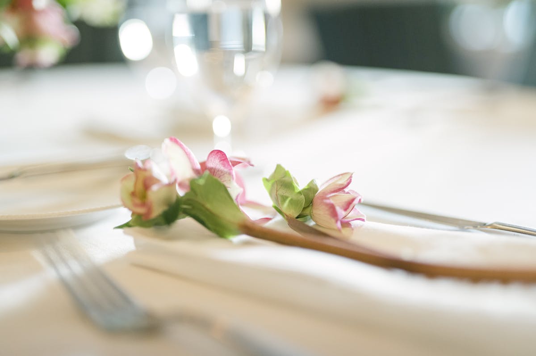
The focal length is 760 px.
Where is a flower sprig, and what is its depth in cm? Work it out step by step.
Pixel: (225, 192)
Edge pixels: (122, 184), (356, 203)
Apparent size = sqrt((356 - 122)^2 + (203 - 184)^2) = 235 px
True size: about 9.3 cm
Distance from the camera = focal length * true size / apparent size = 760 * 9.3 / 235 = 30.1 cm
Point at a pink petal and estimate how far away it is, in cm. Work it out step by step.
Pixel: (180, 159)
Edge pixels: (166, 138), (193, 177)
Apparent size = sqrt((193 - 166)^2 + (177 - 138)^2) = 47 px
True size: about 1.9 cm
Distance from the camera = focal length * true size / apparent size = 760 * 1.9 / 47 = 30.7 cm
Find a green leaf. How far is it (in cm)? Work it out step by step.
Pixel: (157, 220)
Edge pixels: (113, 228), (180, 211)
Apparent size = sqrt((180 - 113)^2 + (228 - 211)^2) = 69 px
True size: about 2.7 cm
Distance from the camera = focal length * true size / apparent size = 760 * 2.7 / 69 = 29.7 cm
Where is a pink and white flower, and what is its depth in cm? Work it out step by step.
Pixel: (196, 169)
Edge pixels: (161, 150), (243, 183)
Apparent size = sqrt((243 - 161)^2 + (183 - 150)^2) = 88 px
True size: about 3.5 cm
Distance from the camera = focal length * true size / apparent size = 760 * 3.5 / 88 = 30.2 cm
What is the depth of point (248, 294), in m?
0.274
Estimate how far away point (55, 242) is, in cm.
31.9
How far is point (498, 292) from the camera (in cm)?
25.8
